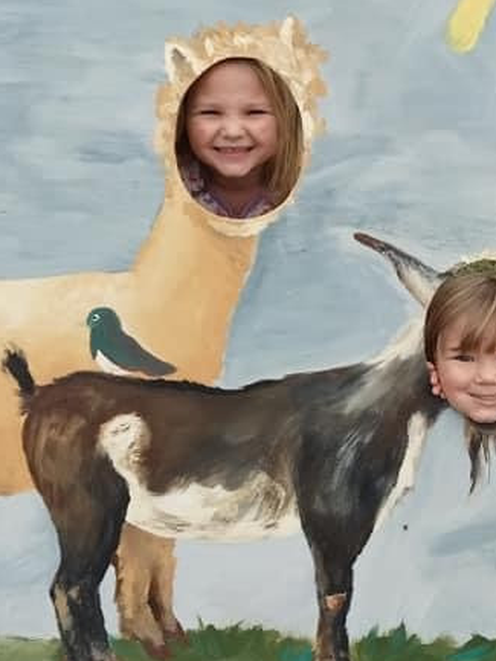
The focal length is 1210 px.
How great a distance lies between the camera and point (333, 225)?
179cm

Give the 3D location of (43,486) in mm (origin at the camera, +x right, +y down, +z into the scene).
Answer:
(-331, 252, 1954)

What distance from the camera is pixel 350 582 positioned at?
77.8 inches

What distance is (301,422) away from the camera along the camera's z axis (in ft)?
6.24

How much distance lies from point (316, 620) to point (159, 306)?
0.60 metres

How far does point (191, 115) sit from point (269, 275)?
0.26 m

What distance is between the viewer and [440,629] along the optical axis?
78.9 inches

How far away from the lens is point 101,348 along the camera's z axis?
1.87 metres

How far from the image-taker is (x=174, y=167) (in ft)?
5.83

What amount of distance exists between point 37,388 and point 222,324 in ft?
1.04

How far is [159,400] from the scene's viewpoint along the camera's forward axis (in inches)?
74.5

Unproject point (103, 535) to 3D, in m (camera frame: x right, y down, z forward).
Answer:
(-0.24, 0.33, 1.97)

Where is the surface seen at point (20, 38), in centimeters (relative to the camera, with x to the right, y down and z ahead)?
(-33, -42, 174)

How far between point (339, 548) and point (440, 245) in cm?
53

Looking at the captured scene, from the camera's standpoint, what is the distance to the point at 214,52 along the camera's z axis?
1722 millimetres

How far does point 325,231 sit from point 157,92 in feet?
1.05

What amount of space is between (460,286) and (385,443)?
278 millimetres

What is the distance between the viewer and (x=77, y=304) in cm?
185
